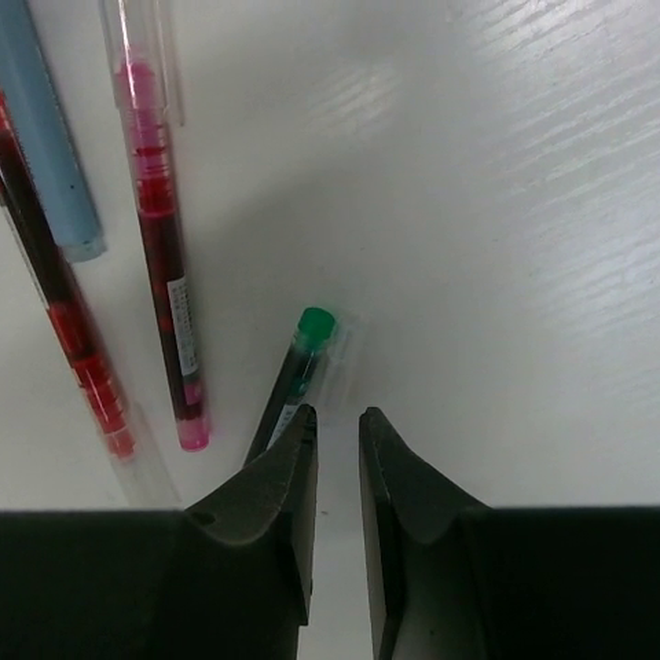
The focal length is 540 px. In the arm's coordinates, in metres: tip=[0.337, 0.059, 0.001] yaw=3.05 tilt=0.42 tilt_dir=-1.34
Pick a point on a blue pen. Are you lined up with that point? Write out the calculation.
Blue pen: at (6, 28)
Where the gripper would land: (345, 389)
Gap right in the image ≈ -0.075 m
Gap up in the image ≈ 0.097 m
Image right, in the arm's axes = (cos(yaw), sin(yaw)) = (cos(3.05), sin(3.05)) = (-0.996, 0.091)
Image up, in the arm's axes = (-sin(yaw), cos(yaw)) = (-0.091, -0.996)
Move = gap right × image right + gap up × image up = -0.075 × (-0.996, 0.091) + 0.097 × (-0.091, -0.996) = (0.066, -0.103) m
Target = tip + move = (0.337, 0.059) + (0.066, -0.103) = (0.403, -0.044) m
Length of the move = √(0.066² + (-0.103)²) = 0.122 m
Lined up (within 0.02 m)? 0.122 ≥ 0.02, so no
